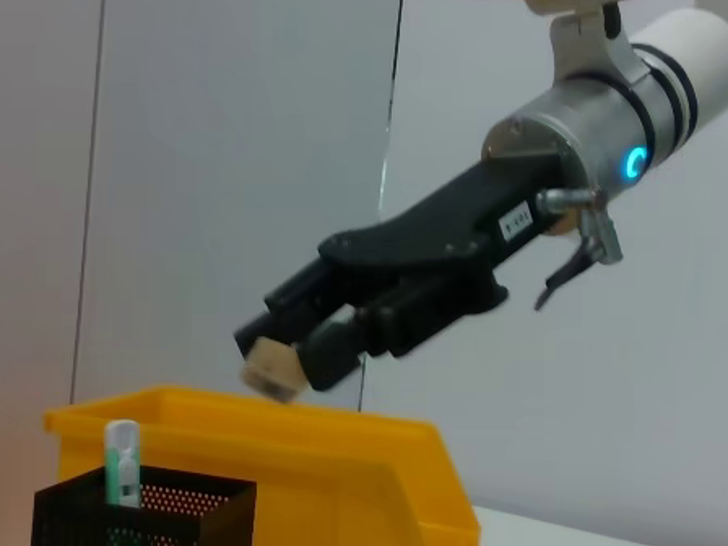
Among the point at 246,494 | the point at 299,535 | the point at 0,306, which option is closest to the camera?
the point at 246,494

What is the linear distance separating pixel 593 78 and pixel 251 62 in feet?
1.322

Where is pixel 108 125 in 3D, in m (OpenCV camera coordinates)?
(-0.166, -0.096, 0.647)

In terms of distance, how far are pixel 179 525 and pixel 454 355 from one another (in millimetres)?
599

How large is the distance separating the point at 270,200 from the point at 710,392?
1.350 feet

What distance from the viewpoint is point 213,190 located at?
0.752 m

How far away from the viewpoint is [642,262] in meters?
0.888

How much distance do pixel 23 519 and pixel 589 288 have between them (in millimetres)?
529

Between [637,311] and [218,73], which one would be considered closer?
[218,73]

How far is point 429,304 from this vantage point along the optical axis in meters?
0.378

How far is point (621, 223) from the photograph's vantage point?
0.896 metres

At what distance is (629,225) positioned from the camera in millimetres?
893

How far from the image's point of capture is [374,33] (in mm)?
944

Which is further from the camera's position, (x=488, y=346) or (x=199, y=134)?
(x=488, y=346)

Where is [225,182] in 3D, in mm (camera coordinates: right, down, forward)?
(-107, -70, 764)

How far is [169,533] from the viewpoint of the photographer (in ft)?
1.246

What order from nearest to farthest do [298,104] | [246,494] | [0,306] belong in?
[246,494]
[0,306]
[298,104]

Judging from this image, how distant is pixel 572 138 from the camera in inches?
16.10

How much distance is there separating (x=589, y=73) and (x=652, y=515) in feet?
1.835

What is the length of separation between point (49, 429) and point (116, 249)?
0.606 ft

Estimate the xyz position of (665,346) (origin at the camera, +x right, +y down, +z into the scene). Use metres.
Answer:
(0.264, 0.065, 0.878)

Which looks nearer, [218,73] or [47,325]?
[47,325]

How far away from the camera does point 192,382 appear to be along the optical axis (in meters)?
0.748
